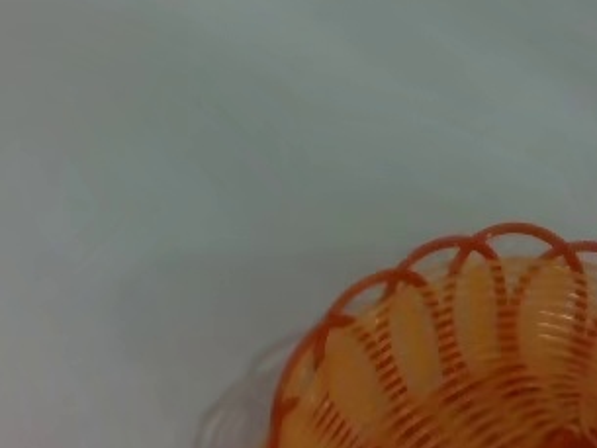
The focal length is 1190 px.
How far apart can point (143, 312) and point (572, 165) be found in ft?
0.659

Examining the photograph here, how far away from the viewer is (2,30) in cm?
44.4

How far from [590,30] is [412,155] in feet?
0.473

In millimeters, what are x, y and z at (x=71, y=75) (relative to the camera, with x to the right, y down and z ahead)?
(-84, -55, 439)

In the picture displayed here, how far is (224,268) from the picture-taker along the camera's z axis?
0.402m

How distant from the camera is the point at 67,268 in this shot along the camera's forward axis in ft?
1.257

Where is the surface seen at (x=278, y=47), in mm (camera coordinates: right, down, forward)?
(-8, -72, 483)

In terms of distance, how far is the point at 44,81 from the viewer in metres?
0.434

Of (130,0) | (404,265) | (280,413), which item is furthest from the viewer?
(130,0)

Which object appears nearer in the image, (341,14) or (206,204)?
(206,204)

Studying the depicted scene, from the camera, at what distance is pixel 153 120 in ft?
1.433

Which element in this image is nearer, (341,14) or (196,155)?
(196,155)

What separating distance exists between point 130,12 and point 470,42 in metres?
0.152

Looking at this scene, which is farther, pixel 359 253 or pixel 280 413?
pixel 359 253

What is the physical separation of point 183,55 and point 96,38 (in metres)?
0.034

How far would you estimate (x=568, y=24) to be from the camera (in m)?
0.554

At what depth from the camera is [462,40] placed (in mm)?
523

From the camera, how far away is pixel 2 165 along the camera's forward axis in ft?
1.321

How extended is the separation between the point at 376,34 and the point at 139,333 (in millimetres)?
196

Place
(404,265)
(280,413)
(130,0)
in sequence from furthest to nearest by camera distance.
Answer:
(130,0) → (404,265) → (280,413)

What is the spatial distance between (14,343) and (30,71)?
0.390 ft

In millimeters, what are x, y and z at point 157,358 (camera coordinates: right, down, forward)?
(-44, 42, 371)

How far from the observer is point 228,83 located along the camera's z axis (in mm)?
462
